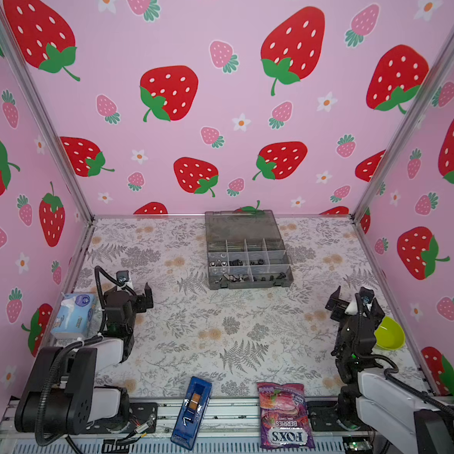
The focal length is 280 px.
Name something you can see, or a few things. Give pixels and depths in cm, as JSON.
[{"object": "blue rectangular plastic box", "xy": [191, 410], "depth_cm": 71.8}, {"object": "grey plastic compartment organizer box", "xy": [247, 249], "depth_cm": 115.2}, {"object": "purple Fox's candy bag", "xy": [286, 422], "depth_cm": 72.2}, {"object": "silver wing nuts in box", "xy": [233, 277], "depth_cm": 102.3}]
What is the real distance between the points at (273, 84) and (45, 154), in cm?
77.9
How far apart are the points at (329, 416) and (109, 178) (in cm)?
107.4
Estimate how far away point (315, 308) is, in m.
0.961
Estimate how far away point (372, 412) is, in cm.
59.9
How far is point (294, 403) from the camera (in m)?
0.749
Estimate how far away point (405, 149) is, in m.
0.975
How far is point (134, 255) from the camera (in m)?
1.104
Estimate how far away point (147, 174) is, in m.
1.111
